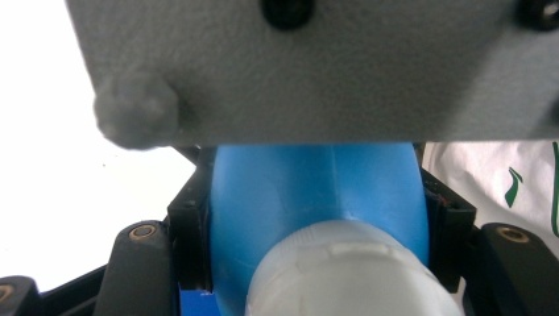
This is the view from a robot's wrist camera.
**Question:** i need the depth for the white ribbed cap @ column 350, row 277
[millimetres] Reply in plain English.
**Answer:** Its depth is about 54 mm.

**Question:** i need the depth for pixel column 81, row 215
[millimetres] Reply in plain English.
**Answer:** Its depth is about 320 mm.

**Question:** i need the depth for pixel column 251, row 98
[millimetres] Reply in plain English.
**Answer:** Its depth is about 47 mm.

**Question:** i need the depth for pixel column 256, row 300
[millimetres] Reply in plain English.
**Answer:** Its depth is about 59 mm.

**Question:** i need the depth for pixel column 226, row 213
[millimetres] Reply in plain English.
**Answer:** Its depth is about 76 mm.

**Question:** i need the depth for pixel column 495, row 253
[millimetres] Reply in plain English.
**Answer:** Its depth is about 64 mm.

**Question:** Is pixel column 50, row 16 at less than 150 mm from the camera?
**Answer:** no

